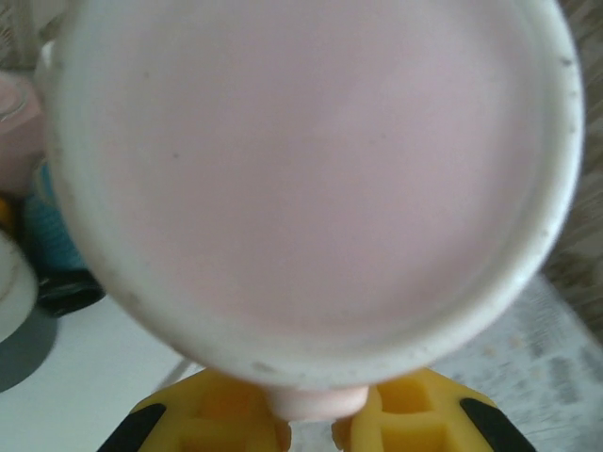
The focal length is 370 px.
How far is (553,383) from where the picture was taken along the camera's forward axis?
0.477m

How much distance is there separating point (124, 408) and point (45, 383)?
0.187ft

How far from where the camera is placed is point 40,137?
0.840 ft

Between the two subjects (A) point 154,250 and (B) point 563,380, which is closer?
(A) point 154,250

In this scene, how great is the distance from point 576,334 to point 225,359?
688mm

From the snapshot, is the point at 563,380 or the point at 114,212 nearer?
the point at 114,212

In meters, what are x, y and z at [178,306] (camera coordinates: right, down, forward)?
(-0.013, 0.008, 0.036)

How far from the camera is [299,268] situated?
3.7cm

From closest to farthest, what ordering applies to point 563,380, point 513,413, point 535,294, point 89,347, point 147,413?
point 147,413, point 89,347, point 513,413, point 563,380, point 535,294

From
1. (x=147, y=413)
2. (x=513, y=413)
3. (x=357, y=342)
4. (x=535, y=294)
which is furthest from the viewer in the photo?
(x=535, y=294)

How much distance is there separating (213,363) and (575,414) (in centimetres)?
59.7

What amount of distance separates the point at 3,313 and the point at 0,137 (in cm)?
11.6

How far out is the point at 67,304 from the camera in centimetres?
26.8

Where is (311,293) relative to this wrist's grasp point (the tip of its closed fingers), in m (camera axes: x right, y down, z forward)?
(-0.001, -0.028, -0.057)

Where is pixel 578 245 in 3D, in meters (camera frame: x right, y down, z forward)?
(0.450, 0.031, 0.596)

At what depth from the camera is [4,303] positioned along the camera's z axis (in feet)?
0.630

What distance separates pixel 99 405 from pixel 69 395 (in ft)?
0.071

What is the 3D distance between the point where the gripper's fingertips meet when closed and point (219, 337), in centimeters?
6.3

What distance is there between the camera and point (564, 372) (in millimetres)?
498

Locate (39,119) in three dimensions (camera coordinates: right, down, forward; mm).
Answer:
(-184, -75, 252)

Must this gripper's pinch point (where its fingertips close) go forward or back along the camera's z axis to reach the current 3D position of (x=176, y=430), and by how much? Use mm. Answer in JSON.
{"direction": "back", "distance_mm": 37}

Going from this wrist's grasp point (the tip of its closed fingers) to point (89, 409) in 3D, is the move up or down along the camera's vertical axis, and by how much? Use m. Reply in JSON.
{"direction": "down", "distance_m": 0.097}

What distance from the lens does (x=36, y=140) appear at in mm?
253

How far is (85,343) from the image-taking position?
0.282 meters

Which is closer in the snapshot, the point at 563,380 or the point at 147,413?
the point at 147,413

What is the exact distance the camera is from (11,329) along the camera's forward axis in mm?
206

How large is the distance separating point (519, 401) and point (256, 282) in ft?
1.706
